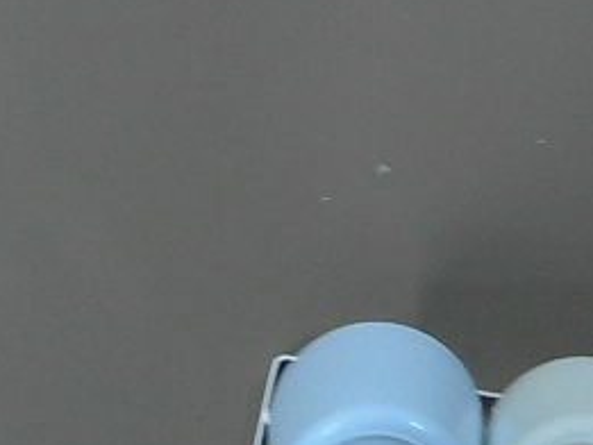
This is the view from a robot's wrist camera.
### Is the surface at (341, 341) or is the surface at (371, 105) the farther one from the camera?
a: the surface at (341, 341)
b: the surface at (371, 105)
b

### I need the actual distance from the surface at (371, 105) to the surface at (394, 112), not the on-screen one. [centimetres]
1.1cm

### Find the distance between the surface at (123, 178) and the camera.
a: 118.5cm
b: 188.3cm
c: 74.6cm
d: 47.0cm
d

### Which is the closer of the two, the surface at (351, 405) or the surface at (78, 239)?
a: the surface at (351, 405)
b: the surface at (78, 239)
a

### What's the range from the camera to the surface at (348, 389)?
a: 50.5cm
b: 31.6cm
b

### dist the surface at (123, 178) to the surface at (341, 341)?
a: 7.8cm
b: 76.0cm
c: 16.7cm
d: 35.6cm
c

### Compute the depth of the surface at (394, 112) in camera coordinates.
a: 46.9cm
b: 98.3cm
a

